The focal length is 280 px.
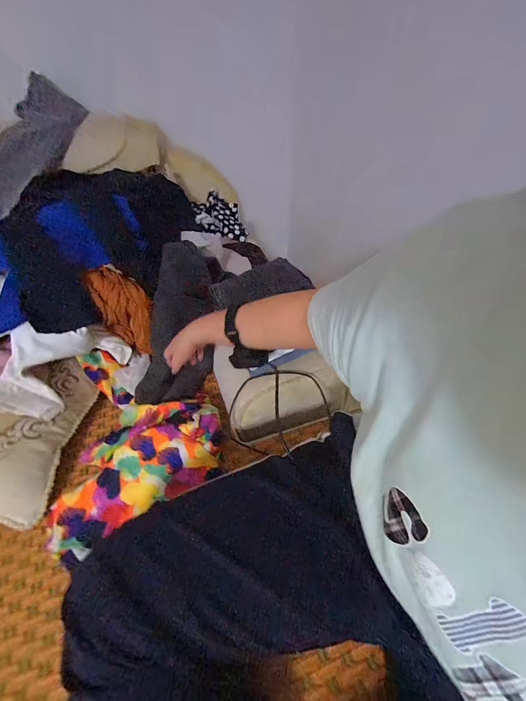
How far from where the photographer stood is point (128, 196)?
89.8cm

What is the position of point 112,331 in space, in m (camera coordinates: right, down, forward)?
(-0.391, -0.048, 0.727)

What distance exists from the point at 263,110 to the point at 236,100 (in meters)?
0.109

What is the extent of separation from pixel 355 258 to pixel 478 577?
1.795m

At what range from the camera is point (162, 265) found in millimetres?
799

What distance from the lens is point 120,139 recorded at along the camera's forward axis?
1.118 meters

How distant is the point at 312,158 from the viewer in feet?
4.235

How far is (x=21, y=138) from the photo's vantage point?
1051 mm

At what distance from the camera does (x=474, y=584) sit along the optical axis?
0.167m

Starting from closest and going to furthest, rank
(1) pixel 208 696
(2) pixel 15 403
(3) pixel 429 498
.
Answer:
1. (3) pixel 429 498
2. (1) pixel 208 696
3. (2) pixel 15 403

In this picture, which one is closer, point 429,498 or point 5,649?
point 429,498

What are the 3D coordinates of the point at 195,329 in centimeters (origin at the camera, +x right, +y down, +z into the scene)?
(-12.9, -3.9, 53.1)

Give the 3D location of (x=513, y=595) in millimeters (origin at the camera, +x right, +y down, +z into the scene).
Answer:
(139, 137, 156)

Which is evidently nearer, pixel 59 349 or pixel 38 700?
pixel 38 700

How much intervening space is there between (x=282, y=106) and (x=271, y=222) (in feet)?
2.374

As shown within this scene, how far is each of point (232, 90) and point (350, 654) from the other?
1.556 meters

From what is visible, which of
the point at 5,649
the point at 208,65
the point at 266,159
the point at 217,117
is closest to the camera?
the point at 5,649

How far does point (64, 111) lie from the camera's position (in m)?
1.031

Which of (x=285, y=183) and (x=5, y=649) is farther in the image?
(x=285, y=183)

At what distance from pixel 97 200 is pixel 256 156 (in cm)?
85.8

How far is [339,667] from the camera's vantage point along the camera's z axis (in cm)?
39.8

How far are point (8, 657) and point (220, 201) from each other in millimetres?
1336

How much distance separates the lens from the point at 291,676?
38.9 centimetres
